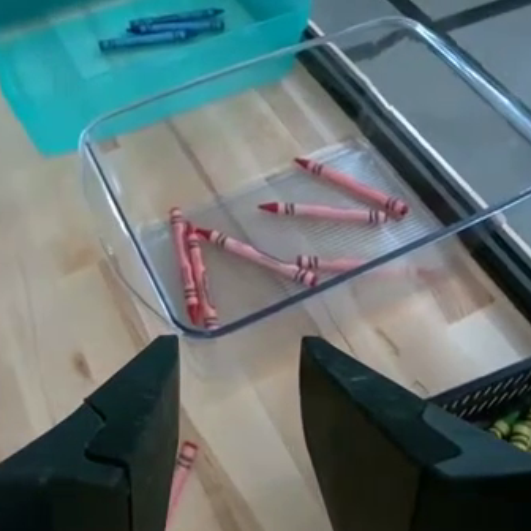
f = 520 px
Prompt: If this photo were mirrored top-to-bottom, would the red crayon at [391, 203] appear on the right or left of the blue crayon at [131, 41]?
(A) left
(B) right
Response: (B) right

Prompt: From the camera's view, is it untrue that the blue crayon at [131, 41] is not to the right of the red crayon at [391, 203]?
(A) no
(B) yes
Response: (A) no

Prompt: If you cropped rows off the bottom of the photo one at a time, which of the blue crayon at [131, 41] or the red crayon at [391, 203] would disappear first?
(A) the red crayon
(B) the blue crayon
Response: (A) the red crayon

